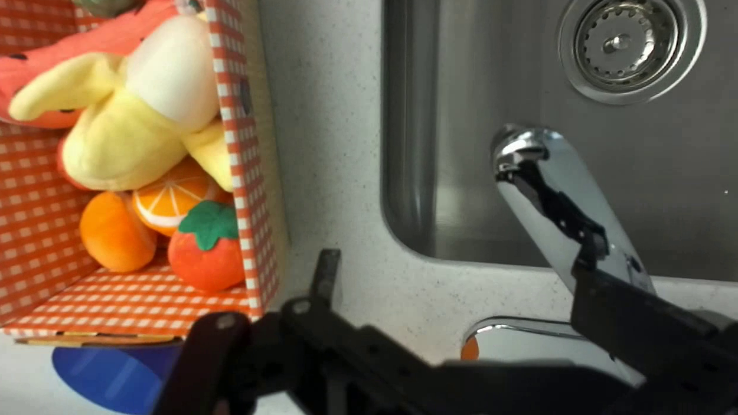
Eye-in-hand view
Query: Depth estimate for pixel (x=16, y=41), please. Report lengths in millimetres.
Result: 270 millimetres
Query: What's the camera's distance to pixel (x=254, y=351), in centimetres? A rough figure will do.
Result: 11 centimetres
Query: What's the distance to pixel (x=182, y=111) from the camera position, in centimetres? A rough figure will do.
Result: 22 centimetres
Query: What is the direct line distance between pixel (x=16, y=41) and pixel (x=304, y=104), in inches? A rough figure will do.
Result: 7 inches
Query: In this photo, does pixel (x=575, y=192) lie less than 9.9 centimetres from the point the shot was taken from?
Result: no
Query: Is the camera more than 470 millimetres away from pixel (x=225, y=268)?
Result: no
